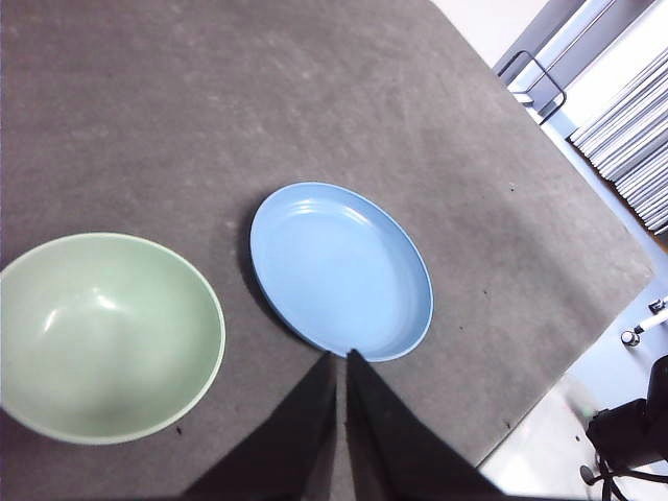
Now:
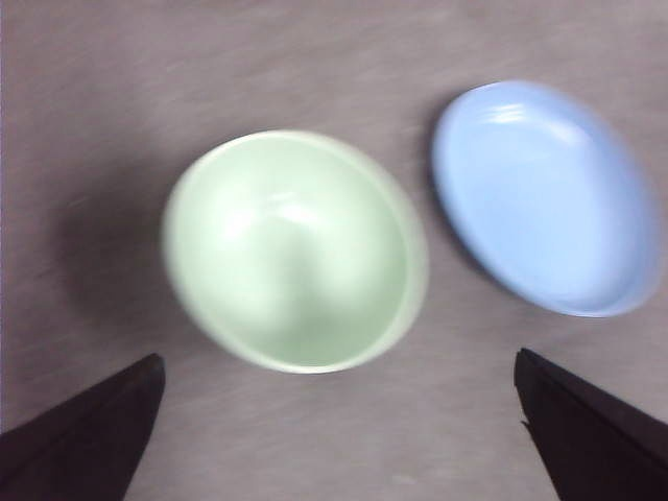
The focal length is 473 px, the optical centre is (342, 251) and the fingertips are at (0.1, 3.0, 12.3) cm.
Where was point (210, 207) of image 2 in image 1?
[18, 306]
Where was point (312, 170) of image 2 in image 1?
[128, 265]
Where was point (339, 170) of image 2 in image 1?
[155, 264]
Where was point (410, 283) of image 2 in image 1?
[222, 351]
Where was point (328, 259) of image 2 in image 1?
[146, 342]
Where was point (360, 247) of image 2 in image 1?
[177, 328]
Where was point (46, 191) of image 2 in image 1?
out of view
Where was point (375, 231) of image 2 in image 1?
[191, 312]
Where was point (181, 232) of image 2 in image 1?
out of view
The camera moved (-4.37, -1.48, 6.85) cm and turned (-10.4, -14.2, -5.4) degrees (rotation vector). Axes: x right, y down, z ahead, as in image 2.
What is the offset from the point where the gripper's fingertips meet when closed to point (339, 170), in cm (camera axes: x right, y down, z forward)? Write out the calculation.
In image 1: (155, 264)
Lens distortion: small
Without the rotation = (155, 264) rotated by (10.4, 14.2, 5.4) degrees = (283, 168)
Disparity in x = 283 - 339 = -56 px
Pixels from centre = 283 - 342 = -59 px
Depth = (focal length × move right - pixels from centre × move ahead) / disparity = (473 × (-4.37) - (-59) × 6.85) / (-56) = (-2067.01 - (-404.15)) / (-56) = -1662.86 / (-56) = 29.7 cm
Right of the camera = (x - centre x) × depth / focal length = (339 - 342) × 29.7 / 473 = -0.2 cm
Down from the camera = (y - centre y) × depth / focal length = (170 - 251) × 29.7 / 473 = -5.1 cm
Offset = (right, down, depth) - fingertips = (-0.2, -5.1, 29.7) - (0.1, 3.0, 12.3) = (-0.3, -8.1, 17.4) cm
Would closing now pinch that exact spot? no
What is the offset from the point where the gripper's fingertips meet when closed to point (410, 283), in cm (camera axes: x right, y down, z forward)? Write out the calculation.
In image 1: (222, 351)
Lens distortion: small
Without the rotation = (222, 351) rotated by (10.4, 14.2, 5.4) degrees = (339, 256)
Disparity in x = 339 - 410 = -71 px
Pixels from centre = 339 - 342 = -3 px
Depth = (focal length × move right - pixels from centre × move ahead) / disparity = (473 × (-4.37) - (-3) × 6.85) / (-71) = (-2067.01 - (-20.55)) / (-71) = -2046.46 / (-71) = 28.8 cm
Right of the camera = (x - centre x) × depth / focal length = (410 - 342) × 28.8 / 473 = 4.1 cm
Down from the camera = (y - centre y) × depth / focal length = (283 - 251) × 28.8 / 473 = 1.9 cm
Offset = (right, down, depth) - fingertips = (4.1, 1.9, 28.8) - (0.1, 3.0, 12.3) = (4.0, -1.1, 16.5) cm
Would closing now pinch that exact spot? no
